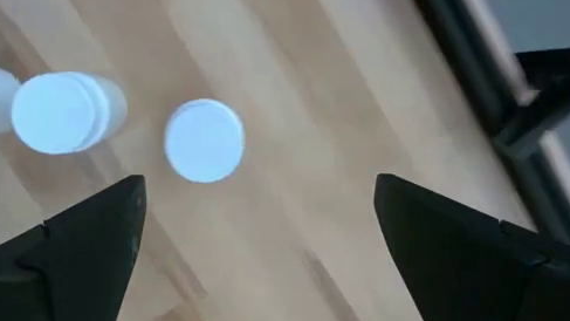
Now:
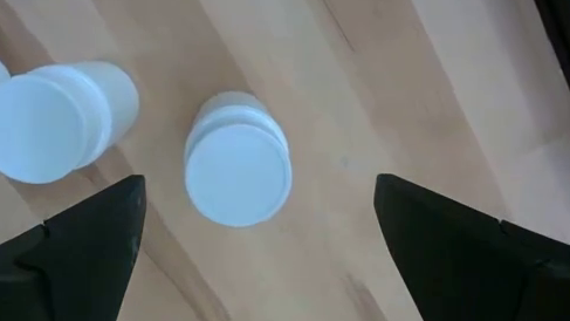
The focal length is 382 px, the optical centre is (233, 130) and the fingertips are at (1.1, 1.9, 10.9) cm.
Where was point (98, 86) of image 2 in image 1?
[100, 86]
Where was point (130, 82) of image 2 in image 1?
[120, 91]
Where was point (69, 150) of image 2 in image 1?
[80, 127]
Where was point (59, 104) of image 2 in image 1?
[74, 95]
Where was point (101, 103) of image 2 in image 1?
[102, 98]
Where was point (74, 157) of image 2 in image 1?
[81, 136]
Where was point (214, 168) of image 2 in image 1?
[190, 137]
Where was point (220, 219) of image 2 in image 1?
[192, 177]
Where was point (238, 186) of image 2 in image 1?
[205, 151]
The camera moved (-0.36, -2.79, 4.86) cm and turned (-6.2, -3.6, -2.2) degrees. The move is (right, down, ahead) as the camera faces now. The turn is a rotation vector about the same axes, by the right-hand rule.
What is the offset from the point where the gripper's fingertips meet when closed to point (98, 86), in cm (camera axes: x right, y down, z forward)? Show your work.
Match in image 1: (100, 86)
Lens distortion: small
Without the rotation = (100, 86) rotated by (6.2, 3.6, 2.2) degrees = (127, 40)
Parallax in y = 40 - 86 = -46 px
Pixels from centre = 40 - 130 = -90 px
Depth = (focal length * move down - pixels from centre * move ahead) / parallax = (382 * (-2.79) - (-90) * 4.86) / (-46) = (-1065.78 - (-437.4)) / (-46) = -628.38 / (-46) = 13.7 cm
Right of the camera = (x - centre x) * depth / focal length = (98 - 233) * 13.7 / 382 = -4.8 cm
Down from the camera = (y - centre y) * depth / focal length = (86 - 130) * 13.7 / 382 = -1.6 cm
From the fingertips = (right, down, depth) - fingertips = (-4.8, -1.6, 13.7) - (1.1, 1.9, 10.9) = (-5.9, -3.5, 2.8) cm
Between the fingers? no
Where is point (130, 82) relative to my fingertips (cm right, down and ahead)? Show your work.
Match in image 1: (120, 91)
Lens distortion: small
Without the rotation = (120, 91) rotated by (6.2, 3.6, 2.2) degrees = (146, 46)
Parallax in y = 46 - 82 = -36 px
Pixels from centre = 46 - 130 = -84 px
Depth = (focal length * move down - pixels from centre * move ahead) / parallax = (382 * (-2.79) - (-84) * 4.86) / (-36) = (-1065.78 - (-408.24)) / (-36) = -657.54 / (-36) = 18.3 cm
Right of the camera = (x - centre x) * depth / focal length = (130 - 233) * 18.3 / 382 = -4.9 cm
Down from the camera = (y - centre y) * depth / focal length = (82 - 130) * 18.3 / 382 = -2.3 cm
From the fingertips = (right, down, depth) - fingertips = (-4.9, -2.3, 18.3) - (1.1, 1.9, 10.9) = (-6.0, -4.2, 7.4) cm
Between the fingers? no
